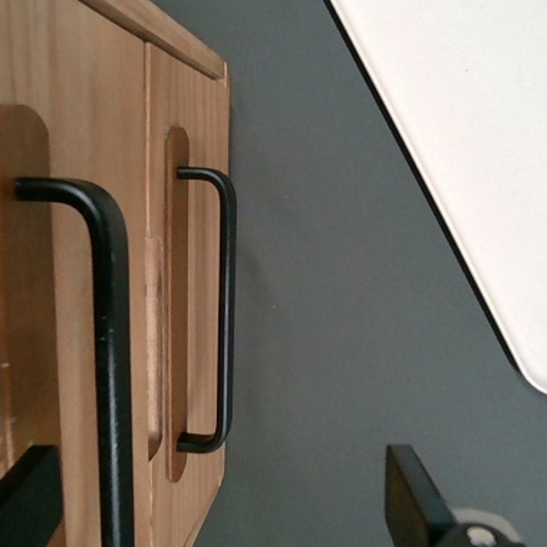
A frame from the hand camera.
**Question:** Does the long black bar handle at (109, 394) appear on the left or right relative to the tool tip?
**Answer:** left

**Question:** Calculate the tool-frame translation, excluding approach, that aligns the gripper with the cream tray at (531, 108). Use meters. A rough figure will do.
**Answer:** 0.20 to the right, then 0.13 up

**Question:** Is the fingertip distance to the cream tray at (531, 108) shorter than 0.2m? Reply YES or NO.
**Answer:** NO.

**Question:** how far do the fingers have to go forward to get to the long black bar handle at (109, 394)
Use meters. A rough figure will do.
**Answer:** 0.03

